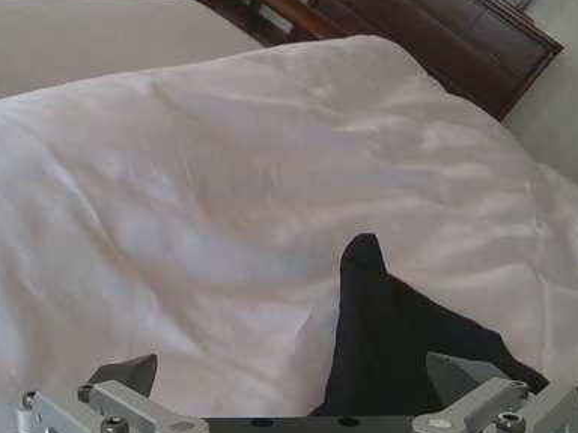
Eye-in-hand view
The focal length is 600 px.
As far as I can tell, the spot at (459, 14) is two thousand eight hundred ninety-eight millimetres from the camera.
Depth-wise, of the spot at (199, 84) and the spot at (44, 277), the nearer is the spot at (44, 277).
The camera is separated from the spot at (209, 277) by three hundred seventy-eight millimetres.
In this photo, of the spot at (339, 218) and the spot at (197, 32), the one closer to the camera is the spot at (339, 218).
